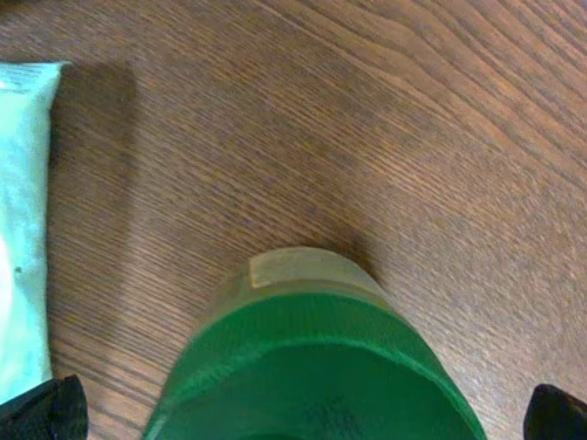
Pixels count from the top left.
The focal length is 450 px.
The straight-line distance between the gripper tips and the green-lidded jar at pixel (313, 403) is 2.3 cm.
